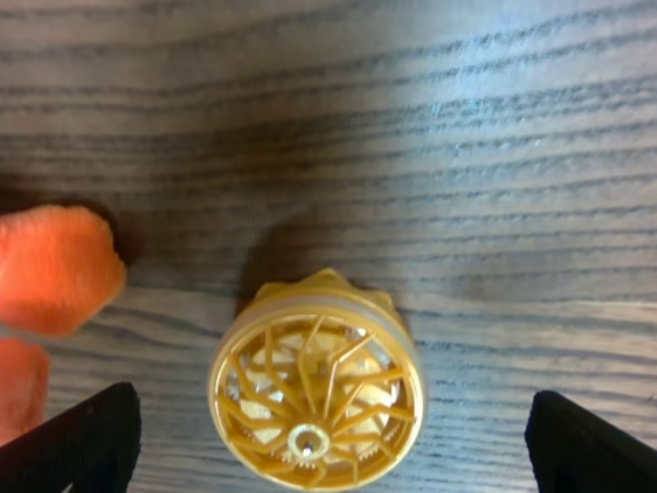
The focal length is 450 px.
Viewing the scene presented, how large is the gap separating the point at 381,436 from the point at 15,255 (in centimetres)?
9.0

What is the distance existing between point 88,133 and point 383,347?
0.293 feet

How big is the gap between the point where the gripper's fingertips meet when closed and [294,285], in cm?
3.0

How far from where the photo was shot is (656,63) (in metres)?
0.10

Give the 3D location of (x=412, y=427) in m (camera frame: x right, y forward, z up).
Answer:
(0.019, 0.101, -0.041)

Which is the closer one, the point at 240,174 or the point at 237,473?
the point at 240,174

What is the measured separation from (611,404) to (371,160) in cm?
9.8

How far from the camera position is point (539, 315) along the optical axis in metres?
0.12

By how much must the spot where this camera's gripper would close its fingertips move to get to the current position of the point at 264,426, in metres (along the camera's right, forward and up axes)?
(-0.015, 0.004, -0.006)

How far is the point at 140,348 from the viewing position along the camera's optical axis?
12.8cm

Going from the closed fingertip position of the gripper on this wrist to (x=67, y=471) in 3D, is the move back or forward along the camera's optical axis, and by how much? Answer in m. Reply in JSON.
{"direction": "back", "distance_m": 0.024}

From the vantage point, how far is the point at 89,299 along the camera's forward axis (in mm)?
105

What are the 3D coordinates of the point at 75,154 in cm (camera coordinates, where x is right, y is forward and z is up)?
(-6.4, 11.3, 2.3)

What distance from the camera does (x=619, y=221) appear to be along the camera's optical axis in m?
0.11

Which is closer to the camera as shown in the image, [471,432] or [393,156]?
[393,156]

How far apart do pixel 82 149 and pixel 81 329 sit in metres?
0.05

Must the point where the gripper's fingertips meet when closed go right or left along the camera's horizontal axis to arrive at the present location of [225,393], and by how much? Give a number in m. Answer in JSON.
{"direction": "left", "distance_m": 0.025}

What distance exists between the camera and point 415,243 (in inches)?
4.53

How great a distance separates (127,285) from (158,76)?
0.06 metres

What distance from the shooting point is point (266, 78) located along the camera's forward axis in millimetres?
106

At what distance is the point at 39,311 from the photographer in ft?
0.32

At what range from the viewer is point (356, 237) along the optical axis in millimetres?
115

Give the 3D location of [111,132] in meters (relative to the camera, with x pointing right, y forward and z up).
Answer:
(-0.054, 0.112, 0.029)

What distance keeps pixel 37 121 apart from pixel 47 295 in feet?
0.15
